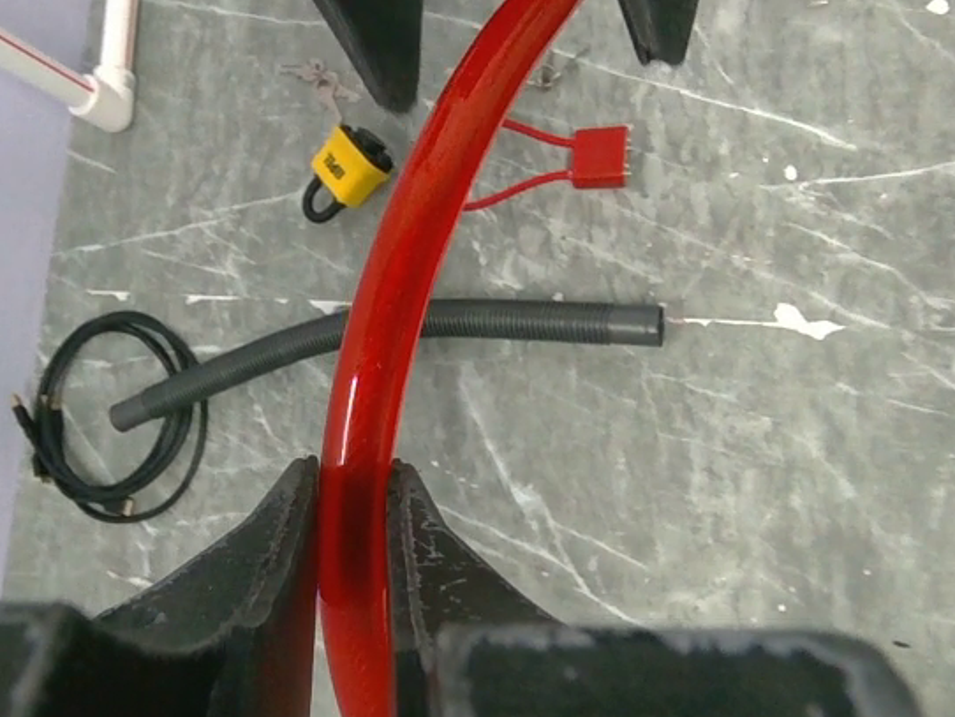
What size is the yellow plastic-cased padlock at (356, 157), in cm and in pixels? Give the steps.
Real size ~ 4.7 cm
Opposite edges: (326, 188), (376, 138)
Size in the image = sqrt((376 - 326)**2 + (188 - 138)**2) = 71 px
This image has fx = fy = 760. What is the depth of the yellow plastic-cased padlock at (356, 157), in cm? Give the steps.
Distance from the camera = focal length * real size / size in the image = 760 * 4.7 / 71 = 50.3 cm
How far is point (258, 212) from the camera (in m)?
0.571
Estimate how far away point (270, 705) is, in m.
0.075
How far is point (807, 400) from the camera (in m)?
0.402
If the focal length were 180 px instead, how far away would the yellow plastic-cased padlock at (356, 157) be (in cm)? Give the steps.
Distance from the camera = focal length * real size / size in the image = 180 * 4.7 / 71 = 11.9 cm
